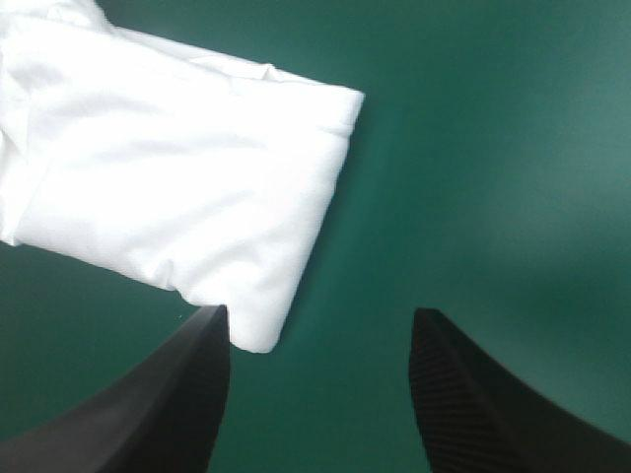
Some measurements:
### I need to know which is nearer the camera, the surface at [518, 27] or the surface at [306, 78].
The surface at [518, 27].

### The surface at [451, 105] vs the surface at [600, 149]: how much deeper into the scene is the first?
2.8 centimetres.

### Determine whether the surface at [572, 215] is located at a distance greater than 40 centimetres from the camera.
No.

